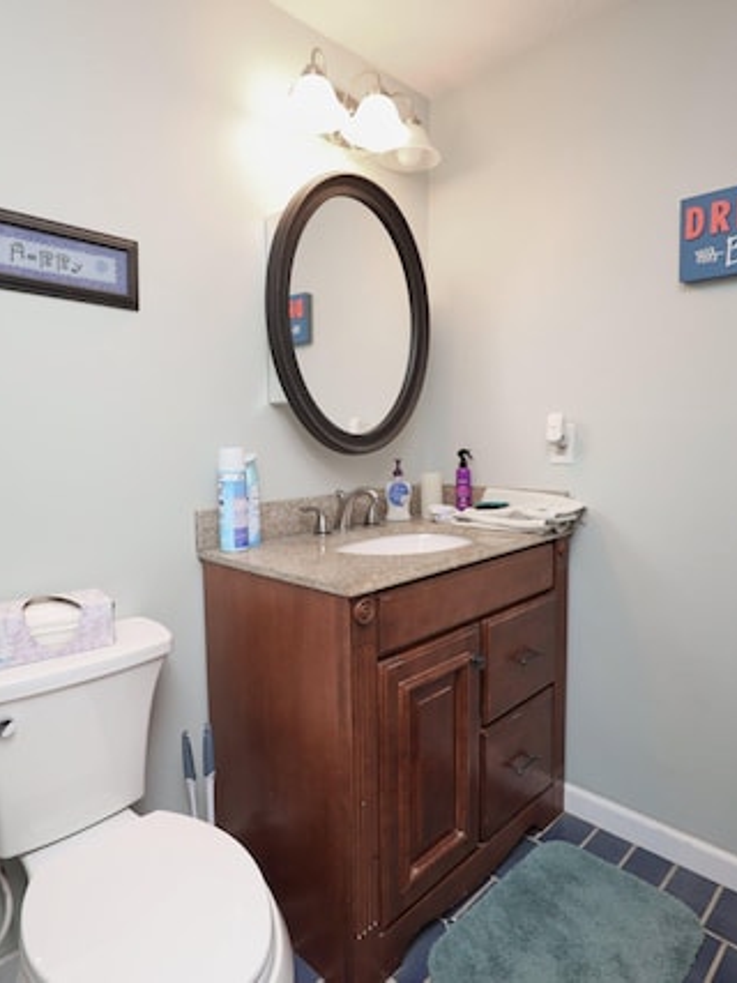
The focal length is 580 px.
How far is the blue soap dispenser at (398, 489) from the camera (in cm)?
194.8
